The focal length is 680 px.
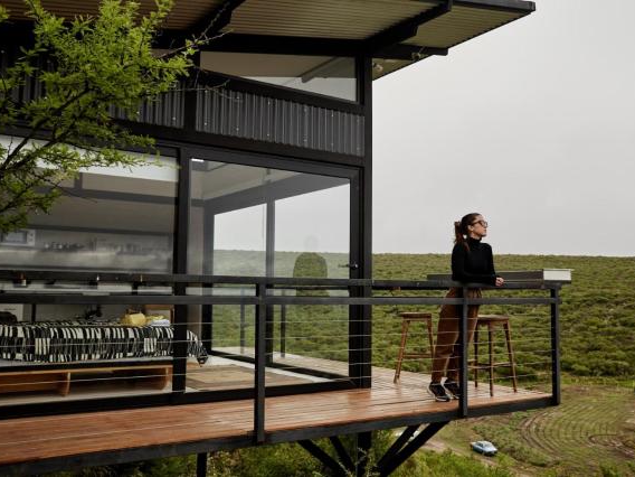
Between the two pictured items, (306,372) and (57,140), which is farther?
(306,372)

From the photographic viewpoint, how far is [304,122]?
641 centimetres

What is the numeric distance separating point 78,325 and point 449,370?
319 centimetres

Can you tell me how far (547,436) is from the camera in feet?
53.6

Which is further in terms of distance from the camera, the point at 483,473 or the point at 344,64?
the point at 483,473

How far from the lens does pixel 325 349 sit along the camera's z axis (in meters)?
6.43

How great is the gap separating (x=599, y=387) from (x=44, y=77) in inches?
770

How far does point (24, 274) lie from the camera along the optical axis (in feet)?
12.1

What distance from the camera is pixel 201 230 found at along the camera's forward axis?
575 cm

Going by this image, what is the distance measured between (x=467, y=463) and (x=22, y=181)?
956 centimetres

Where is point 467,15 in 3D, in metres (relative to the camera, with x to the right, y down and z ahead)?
(1.41, -2.09, 6.36)

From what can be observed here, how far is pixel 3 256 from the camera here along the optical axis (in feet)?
17.5

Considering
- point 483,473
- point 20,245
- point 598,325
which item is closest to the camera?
point 20,245

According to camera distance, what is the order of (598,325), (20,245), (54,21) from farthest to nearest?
1. (598,325)
2. (20,245)
3. (54,21)

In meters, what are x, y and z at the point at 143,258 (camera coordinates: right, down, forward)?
(-1.48, 0.17, 5.84)

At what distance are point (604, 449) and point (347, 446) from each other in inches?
412

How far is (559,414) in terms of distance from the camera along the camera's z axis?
58.2ft

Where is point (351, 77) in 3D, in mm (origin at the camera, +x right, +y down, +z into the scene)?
(343, -1612, 6858)

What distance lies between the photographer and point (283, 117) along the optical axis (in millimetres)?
6288

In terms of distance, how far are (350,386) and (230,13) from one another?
11.5 feet

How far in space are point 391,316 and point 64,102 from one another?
796 inches

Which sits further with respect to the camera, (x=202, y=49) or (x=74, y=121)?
(x=202, y=49)

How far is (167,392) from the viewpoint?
554cm
